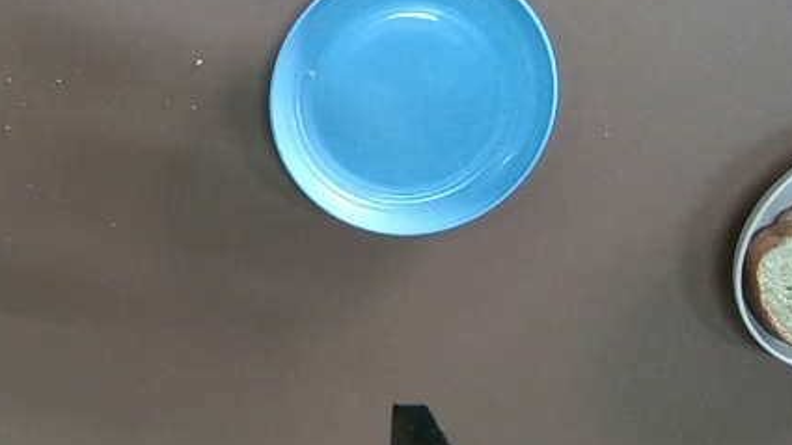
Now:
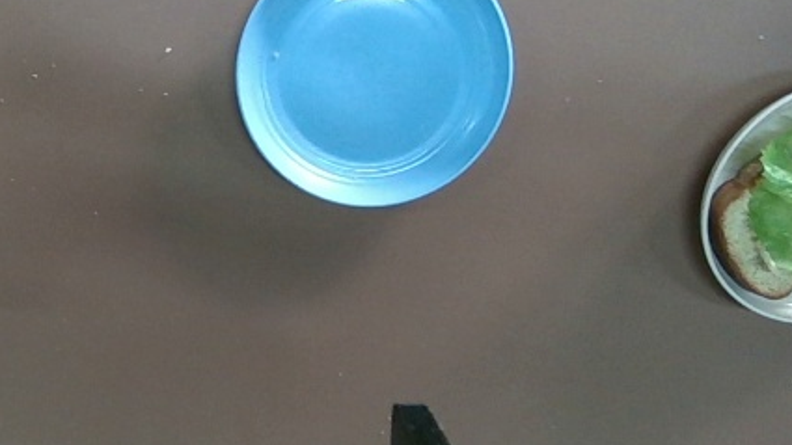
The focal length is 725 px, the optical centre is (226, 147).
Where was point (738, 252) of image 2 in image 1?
[771, 300]
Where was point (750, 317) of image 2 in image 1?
[775, 364]
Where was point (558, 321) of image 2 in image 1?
[579, 357]
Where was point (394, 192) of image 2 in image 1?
[423, 222]
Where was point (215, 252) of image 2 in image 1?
[234, 270]
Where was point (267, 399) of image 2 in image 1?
[277, 419]
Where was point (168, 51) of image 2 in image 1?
[199, 63]
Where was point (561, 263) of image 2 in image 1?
[587, 300]
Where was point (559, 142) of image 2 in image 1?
[596, 178]
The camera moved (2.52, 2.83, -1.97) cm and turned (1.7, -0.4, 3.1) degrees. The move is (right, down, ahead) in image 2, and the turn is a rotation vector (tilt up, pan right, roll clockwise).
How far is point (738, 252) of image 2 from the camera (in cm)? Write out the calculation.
Match in image 1: (771, 300)
Lens distortion: small
Without the rotation = (771, 300) rotated by (-1.7, 0.4, -3.1) degrees = (791, 293)
Shift in x = 791 - 738 = 53 px
Pixels from centre = 791 - 226 = 565 px
Depth = (focal length * move right - pixels from centre * move ahead) / shift = (725 * 2.52 - 565 * (-1.97)) / 53 = (1827 - (-1113.05)) / 53 = 2940.05 / 53 = 55.5 cm
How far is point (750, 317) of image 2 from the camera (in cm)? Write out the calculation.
Match in image 1: (775, 364)
Lens distortion: small
Without the rotation = (775, 364) rotated by (-1.7, 0.4, -3.1) degrees = (800, 358)
Shift in x = 800 - 750 = 50 px
Pixels from centre = 800 - 226 = 574 px
Depth = (focal length * move right - pixels from centre * move ahead) / shift = (725 * 2.52 - 574 * (-1.97)) / 50 = (1827 - (-1130.78)) / 50 = 2957.78 / 50 = 59.2 cm
